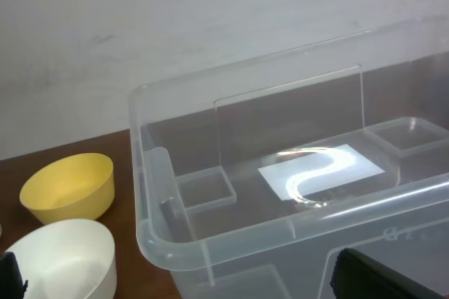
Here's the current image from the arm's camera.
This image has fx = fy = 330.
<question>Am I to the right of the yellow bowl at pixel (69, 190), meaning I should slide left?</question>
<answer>yes</answer>
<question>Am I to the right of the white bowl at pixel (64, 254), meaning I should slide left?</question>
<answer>yes</answer>
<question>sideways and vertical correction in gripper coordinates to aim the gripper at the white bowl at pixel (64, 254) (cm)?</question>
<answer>12.1 centimetres to the left / 17.2 centimetres down</answer>
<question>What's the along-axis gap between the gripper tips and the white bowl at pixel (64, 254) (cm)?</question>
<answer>18.7 centimetres</answer>
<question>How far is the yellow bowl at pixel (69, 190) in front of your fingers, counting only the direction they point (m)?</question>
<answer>0.307 metres</answer>
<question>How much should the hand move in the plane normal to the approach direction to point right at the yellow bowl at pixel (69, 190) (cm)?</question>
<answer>15.3 centimetres to the left / 17.1 centimetres down</answer>
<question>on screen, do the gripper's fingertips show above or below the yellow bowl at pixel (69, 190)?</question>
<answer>below</answer>
